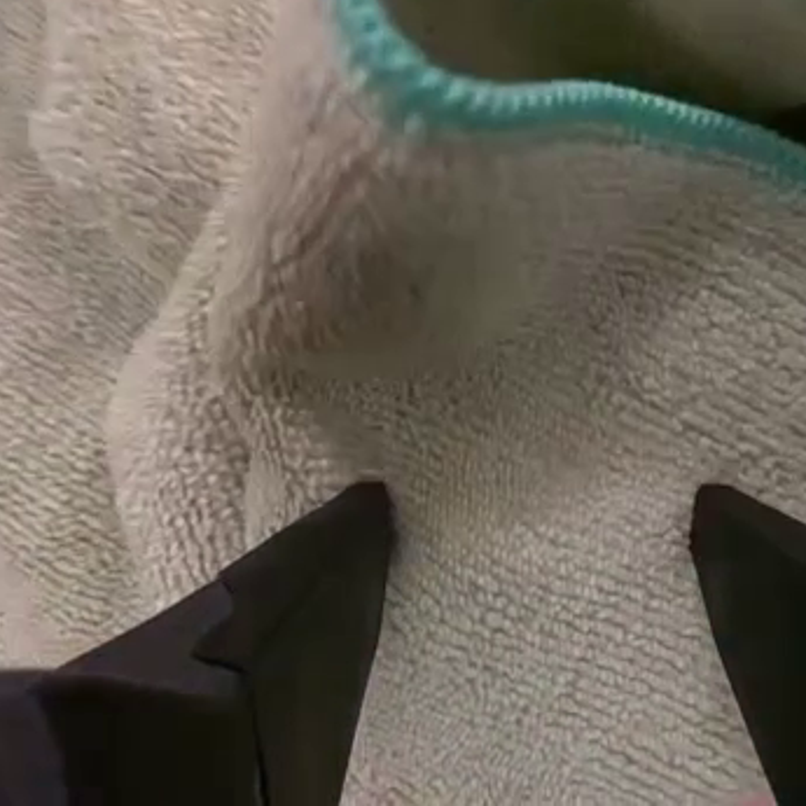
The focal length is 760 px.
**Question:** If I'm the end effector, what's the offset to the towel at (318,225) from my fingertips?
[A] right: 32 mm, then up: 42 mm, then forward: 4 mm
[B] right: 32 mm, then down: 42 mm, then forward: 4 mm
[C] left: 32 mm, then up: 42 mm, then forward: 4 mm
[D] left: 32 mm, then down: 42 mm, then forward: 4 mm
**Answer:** C

